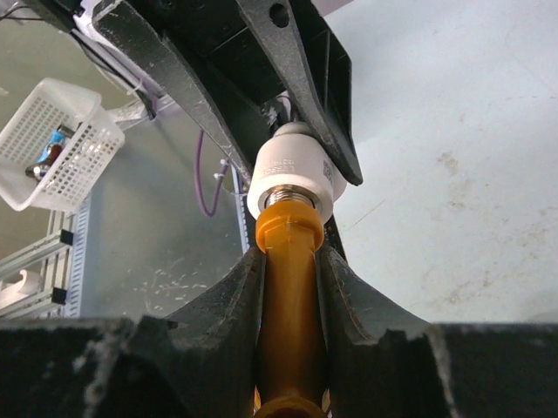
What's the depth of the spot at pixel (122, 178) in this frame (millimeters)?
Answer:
771 millimeters.
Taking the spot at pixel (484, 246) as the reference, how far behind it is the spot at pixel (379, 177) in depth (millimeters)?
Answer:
96 millimeters.
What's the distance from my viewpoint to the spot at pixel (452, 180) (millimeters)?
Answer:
459 millimeters.
